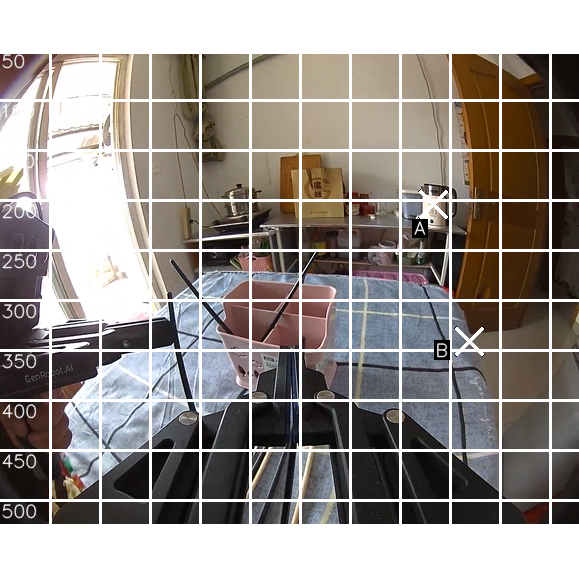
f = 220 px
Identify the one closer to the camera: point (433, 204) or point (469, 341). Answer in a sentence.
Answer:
It's point (469, 341).
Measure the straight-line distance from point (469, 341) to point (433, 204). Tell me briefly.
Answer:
Around 35.1 inches.
